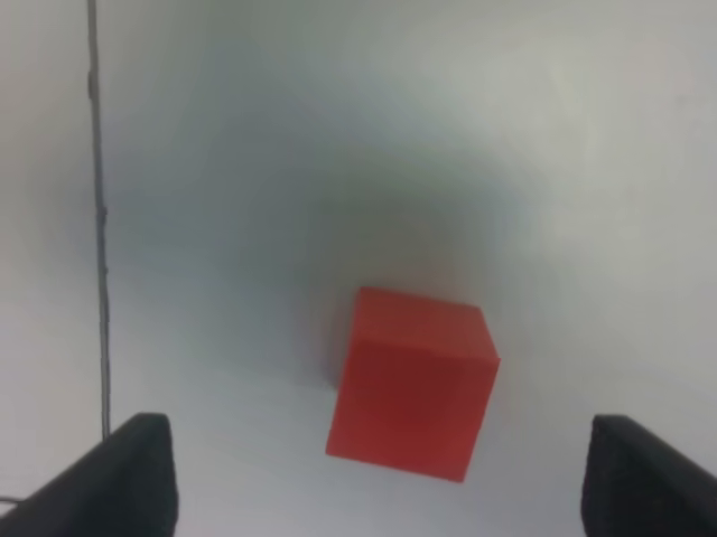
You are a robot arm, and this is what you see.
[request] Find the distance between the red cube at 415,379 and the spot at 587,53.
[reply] 10.0 cm
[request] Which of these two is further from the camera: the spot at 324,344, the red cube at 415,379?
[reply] the spot at 324,344
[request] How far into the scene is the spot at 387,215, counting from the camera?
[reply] 20.7 cm
